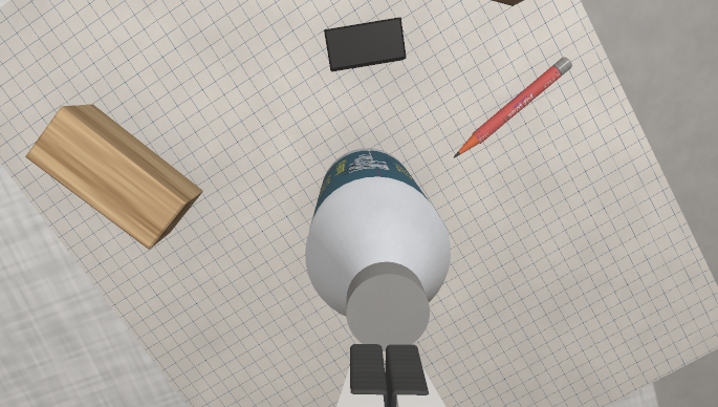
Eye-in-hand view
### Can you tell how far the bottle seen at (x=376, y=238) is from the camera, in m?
Its depth is about 0.213 meters.

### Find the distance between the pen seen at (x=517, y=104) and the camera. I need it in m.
0.371 meters.

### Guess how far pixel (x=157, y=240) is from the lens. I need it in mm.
Pixel (x=157, y=240) sits about 359 millimeters away.

